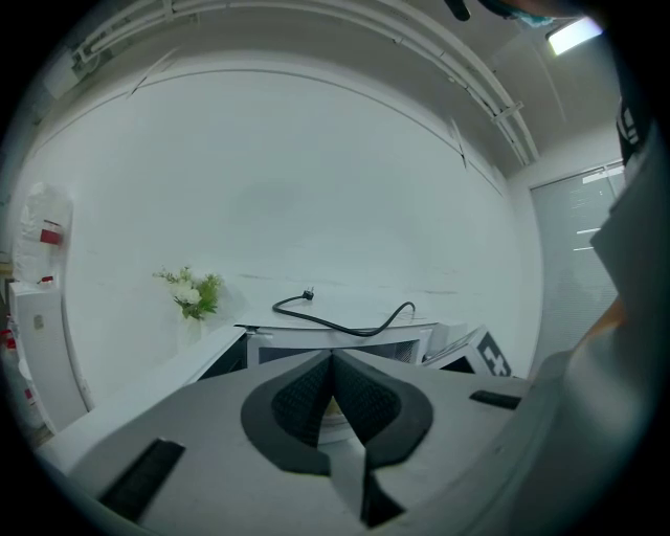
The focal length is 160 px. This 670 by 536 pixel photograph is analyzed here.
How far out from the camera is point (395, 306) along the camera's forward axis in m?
0.63

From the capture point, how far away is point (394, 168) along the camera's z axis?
2.276 ft

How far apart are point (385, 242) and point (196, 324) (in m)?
0.72

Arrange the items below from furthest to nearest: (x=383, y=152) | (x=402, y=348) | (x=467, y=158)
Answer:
1. (x=467, y=158)
2. (x=383, y=152)
3. (x=402, y=348)

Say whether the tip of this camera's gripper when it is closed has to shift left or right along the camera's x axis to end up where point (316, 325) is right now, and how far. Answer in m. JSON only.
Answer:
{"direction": "left", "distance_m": 0.036}

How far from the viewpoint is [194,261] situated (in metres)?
0.42

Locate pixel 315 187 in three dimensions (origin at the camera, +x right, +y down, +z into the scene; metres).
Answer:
(-0.077, -0.310, 0.563)

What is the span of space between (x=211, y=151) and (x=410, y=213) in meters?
0.91

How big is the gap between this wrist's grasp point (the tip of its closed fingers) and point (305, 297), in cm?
39.4

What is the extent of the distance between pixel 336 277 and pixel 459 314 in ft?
2.58

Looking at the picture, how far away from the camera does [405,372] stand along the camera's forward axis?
0.07 meters

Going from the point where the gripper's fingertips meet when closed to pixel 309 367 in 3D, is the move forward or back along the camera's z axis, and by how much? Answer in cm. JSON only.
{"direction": "back", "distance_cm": 2.9}

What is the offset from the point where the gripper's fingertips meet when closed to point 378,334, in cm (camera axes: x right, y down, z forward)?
(6.1, 5.4, 13.2)

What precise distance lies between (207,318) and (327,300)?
15.01 inches

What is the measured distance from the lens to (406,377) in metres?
0.07

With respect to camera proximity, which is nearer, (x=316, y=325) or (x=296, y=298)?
(x=316, y=325)

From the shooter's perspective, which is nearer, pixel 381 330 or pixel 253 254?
pixel 381 330

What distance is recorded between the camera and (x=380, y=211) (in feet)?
2.11

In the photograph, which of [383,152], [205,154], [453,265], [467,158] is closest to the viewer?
[205,154]

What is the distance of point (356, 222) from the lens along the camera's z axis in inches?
23.77

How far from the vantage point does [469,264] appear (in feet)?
2.75

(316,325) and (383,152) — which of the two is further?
(383,152)

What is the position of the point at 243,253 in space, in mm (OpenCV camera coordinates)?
(-302, -49, 474)

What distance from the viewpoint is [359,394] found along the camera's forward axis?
73 millimetres

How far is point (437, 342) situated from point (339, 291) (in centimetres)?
35.2

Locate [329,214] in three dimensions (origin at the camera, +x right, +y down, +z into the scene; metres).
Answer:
(-0.024, -0.205, 0.572)

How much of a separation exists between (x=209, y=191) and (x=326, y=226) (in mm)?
451
